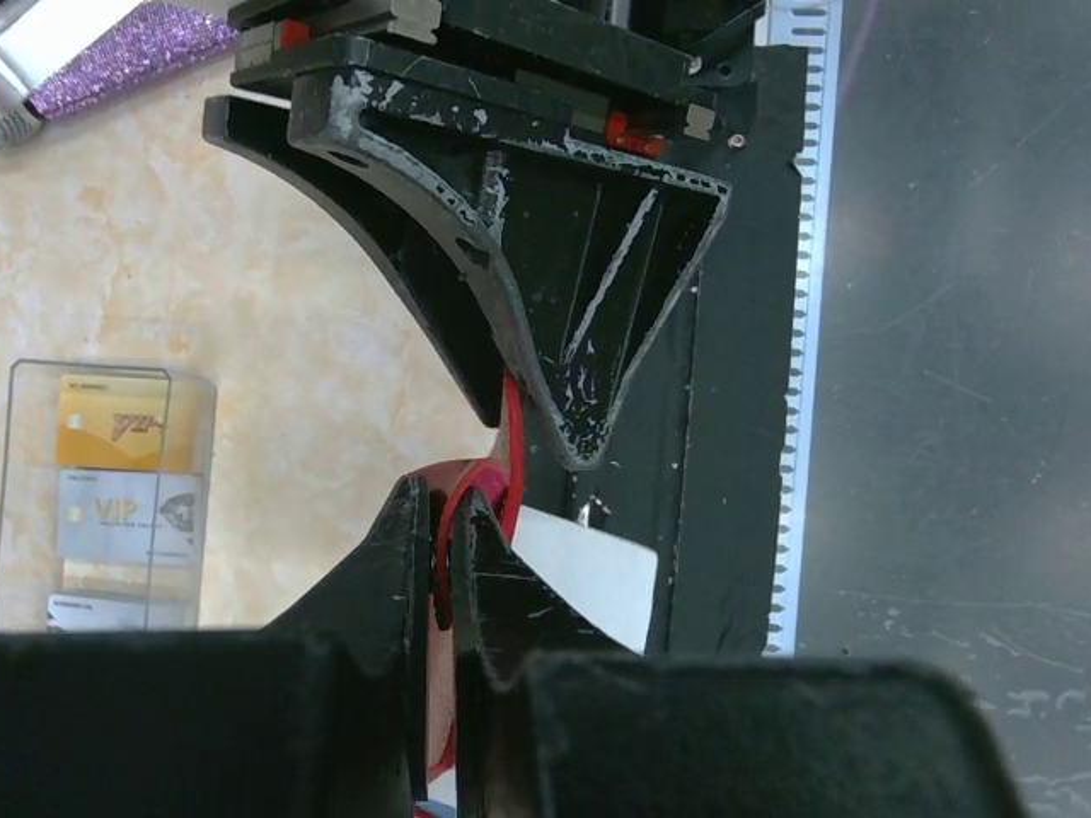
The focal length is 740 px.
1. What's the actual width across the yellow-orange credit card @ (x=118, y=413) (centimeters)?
About 5.4 cm, judging by the image.
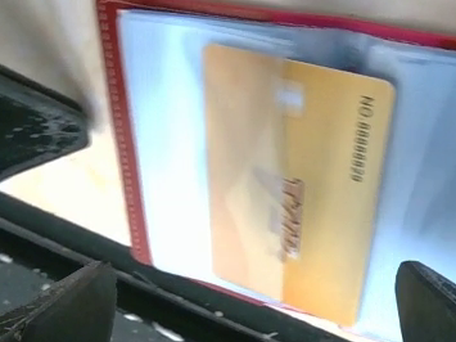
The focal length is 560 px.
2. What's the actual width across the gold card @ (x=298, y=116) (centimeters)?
About 5.2 cm, judging by the image.
